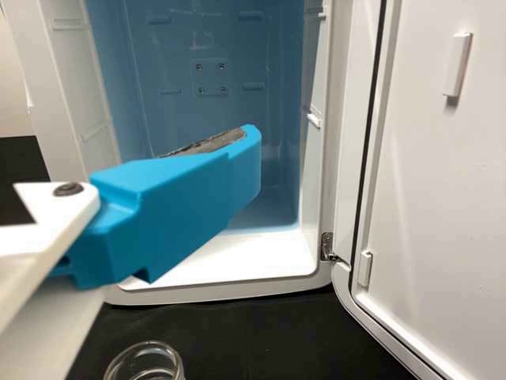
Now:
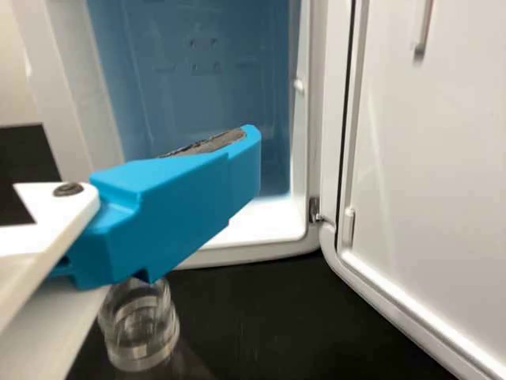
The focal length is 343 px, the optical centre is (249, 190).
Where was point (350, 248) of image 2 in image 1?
[366, 291]
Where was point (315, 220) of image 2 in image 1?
[327, 256]
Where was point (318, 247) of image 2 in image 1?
[330, 284]
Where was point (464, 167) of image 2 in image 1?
[501, 224]
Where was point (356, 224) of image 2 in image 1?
[374, 268]
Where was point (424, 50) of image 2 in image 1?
[458, 97]
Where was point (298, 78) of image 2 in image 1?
[312, 110]
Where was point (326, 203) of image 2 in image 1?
[341, 240]
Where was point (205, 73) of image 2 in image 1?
[211, 96]
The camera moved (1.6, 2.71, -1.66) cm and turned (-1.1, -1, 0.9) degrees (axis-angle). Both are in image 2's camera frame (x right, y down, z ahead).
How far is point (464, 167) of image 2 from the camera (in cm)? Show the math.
Match in image 1: (501, 224)
Lens distortion: small
Corrected for the turn = (501, 224) rotated by (1.1, 1, -0.9) degrees = (510, 214)
Parallax in y = 214 − 167 = 47 px
Pixels from centre = 214 − 190 = 24 px
Depth = (focal length × move down − pixels from centre × move ahead) / parallax = (343 × 2.71 − 24 × (-1.66)) / 47 = (929.53 − (-39.84)) / 47 = 969.37 / 47 = 20.6 cm
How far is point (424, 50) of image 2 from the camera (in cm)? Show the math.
Match in image 1: (458, 97)
Lens distortion: small
Corrected for the turn = (458, 97) rotated by (1.1, 1, -0.9) degrees = (466, 85)
Parallax in x = 466 − 424 = 42 px
Pixels from centre = 466 − 249 = 217 px
Depth = (focal length × move right − pixels from centre × move ahead) / parallax = (343 × 1.6 − 217 × (-1.66)) / 42 = (548.8 − (-360.22)) / 42 = 909.02 / 42 = 21.6 cm
